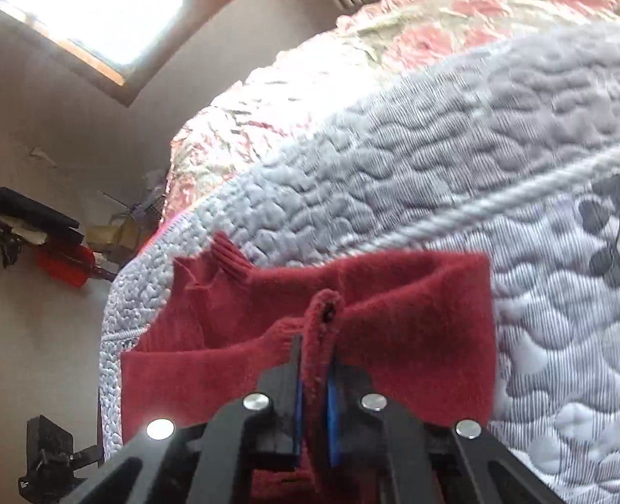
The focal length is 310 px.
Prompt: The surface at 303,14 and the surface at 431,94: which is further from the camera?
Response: the surface at 303,14

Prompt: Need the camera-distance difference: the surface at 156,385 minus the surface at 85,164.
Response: about -162.4 centimetres

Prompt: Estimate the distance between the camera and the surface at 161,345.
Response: about 35.3 centimetres

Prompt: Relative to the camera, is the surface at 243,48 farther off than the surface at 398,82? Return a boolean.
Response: true

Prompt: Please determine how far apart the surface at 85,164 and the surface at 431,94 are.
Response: about 267.3 centimetres

